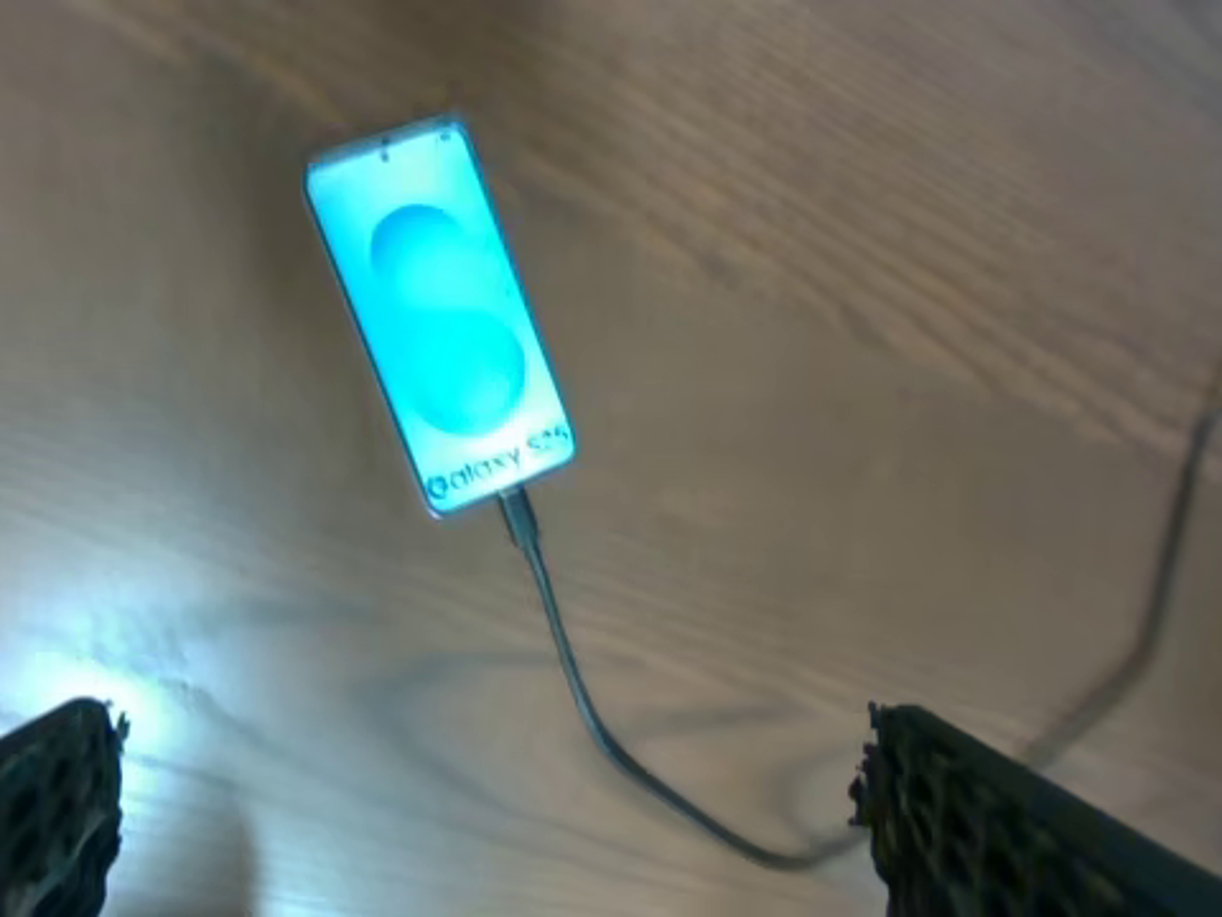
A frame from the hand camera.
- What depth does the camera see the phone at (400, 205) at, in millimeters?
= 321
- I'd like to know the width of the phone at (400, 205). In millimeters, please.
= 66
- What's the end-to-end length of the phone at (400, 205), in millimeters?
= 147
